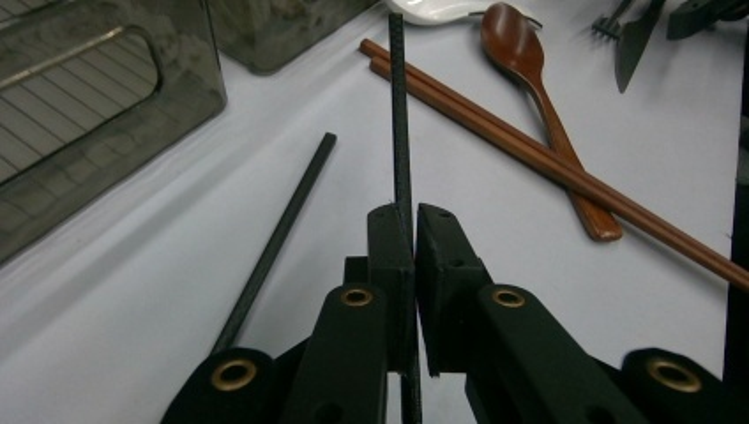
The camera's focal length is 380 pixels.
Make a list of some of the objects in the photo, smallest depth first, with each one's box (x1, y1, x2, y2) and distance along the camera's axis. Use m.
- brown wooden chopstick: [360, 39, 749, 292], 0.223 m
- brown wooden spoon: [480, 4, 622, 242], 0.255 m
- metal knife: [615, 0, 666, 92], 0.299 m
- metal fork: [592, 0, 634, 39], 0.306 m

